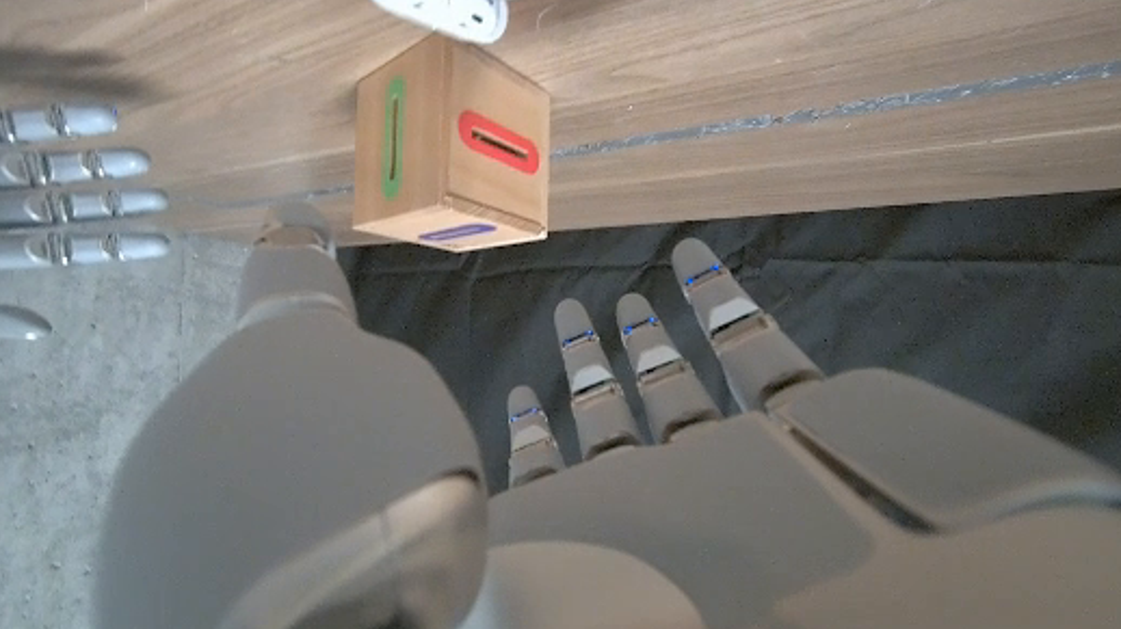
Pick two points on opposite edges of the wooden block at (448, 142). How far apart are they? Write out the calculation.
Physical span ≈ 12.1 cm
Edges: (355, 140), (547, 145)
Span in the image = √((547 − 355)² + (145 − 140)²) = 192 px
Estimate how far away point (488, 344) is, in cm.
74.9
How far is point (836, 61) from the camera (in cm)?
26.8
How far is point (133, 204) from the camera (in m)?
0.31
